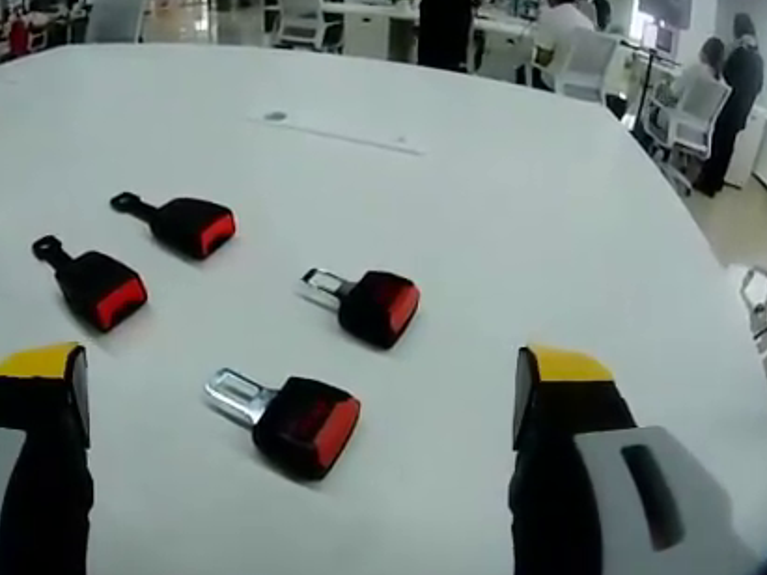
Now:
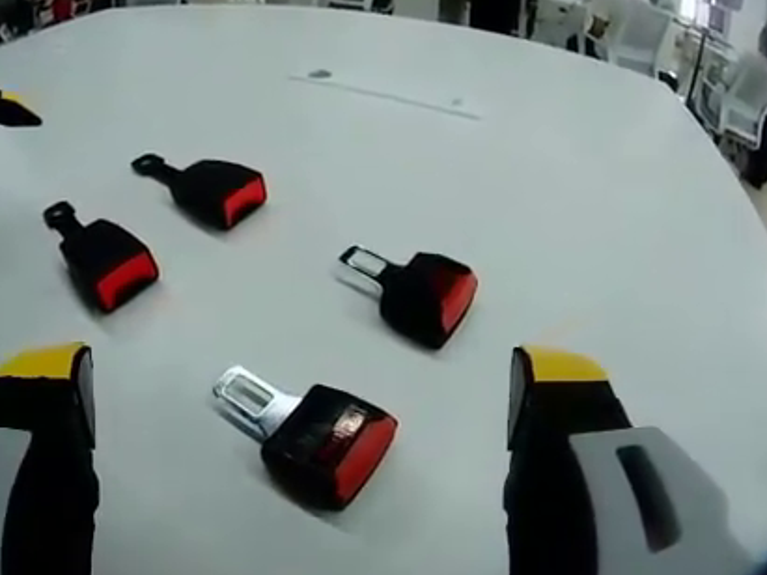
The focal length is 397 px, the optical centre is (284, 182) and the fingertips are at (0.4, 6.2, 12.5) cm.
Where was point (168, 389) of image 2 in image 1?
[165, 391]
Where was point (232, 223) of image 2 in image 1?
[207, 252]
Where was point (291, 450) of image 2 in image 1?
[275, 430]
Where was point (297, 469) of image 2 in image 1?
[282, 446]
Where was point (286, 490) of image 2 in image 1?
[272, 465]
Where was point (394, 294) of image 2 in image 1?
[349, 305]
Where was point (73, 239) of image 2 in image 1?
[64, 270]
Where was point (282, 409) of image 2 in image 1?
[265, 400]
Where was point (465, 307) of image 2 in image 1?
[410, 313]
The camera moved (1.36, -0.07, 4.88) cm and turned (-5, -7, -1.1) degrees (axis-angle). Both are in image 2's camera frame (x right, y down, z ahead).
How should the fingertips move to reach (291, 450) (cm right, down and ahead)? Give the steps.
Same point in image 1: (275, 430)
Lens distortion: too large to triangulate
Depth by eye: about 14.1 cm
Right of the camera: about 0.3 cm
Down from the camera: about 11.5 cm
From the fingertips = (right, down, depth) - fingertips = (0.3, 11.5, 14.1) - (0.4, 6.2, 12.5) = (-0.1, 5.3, 1.6) cm
Is that point where the fingertips would close? no
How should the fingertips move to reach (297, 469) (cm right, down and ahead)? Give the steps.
Same point in image 1: (282, 446)
Lens distortion: too large to triangulate
Depth by eye: about 13.6 cm
Right of the camera: about 0.6 cm
Down from the camera: about 12.2 cm
From the fingertips = (right, down, depth) - fingertips = (0.6, 12.2, 13.6) - (0.4, 6.2, 12.5) = (0.2, 6.0, 1.1) cm
Is that point where the fingertips would close? no
